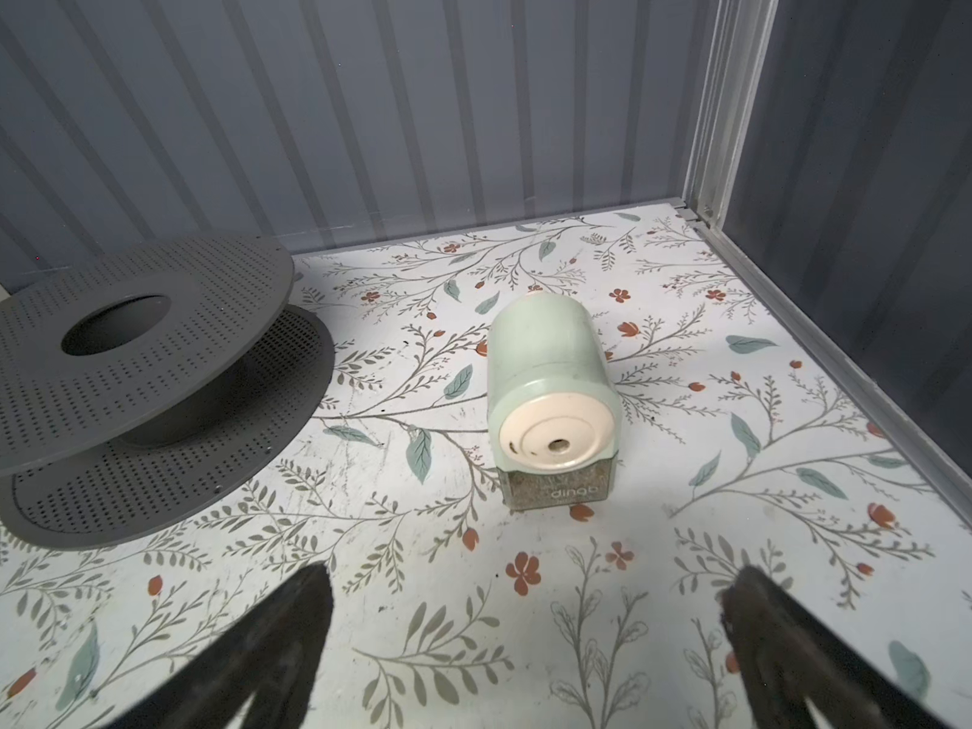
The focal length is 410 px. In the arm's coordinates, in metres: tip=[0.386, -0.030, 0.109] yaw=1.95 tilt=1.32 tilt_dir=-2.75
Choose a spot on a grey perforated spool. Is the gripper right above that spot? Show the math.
Grey perforated spool: at (103, 497)
Going straight down, the gripper lands at: (539, 698)
Gap right in the image ≈ -0.252 m
Gap up in the image ≈ 0.093 m
Image right, in the arm's axes = (cos(yaw), sin(yaw)) = (cos(1.95), sin(1.95)) = (-0.370, 0.929)
Image up, in the arm's axes = (-sin(yaw), cos(yaw)) = (-0.929, -0.370)
Move = gap right * image right + gap up * image up = -0.252 * (-0.370, 0.929) + 0.093 * (-0.929, -0.370) = (0.007, -0.269) m
Goal = tip + move = (0.386, -0.030) + (0.007, -0.269) = (0.393, -0.299) m
Distance to move = sqrt(0.007^2 + (-0.269)^2) = 0.269 m
Lined up (within 0.02 m)? 0.269 >= 0.02, so no
